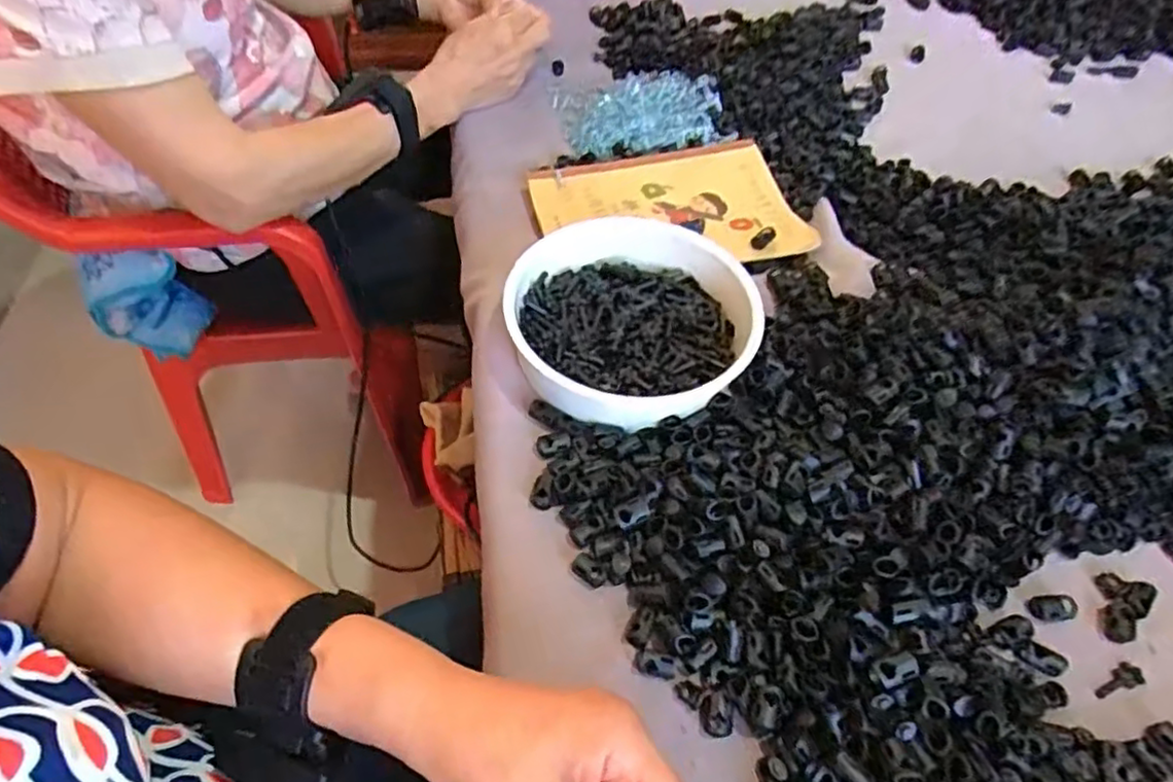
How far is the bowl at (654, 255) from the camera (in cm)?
46.0
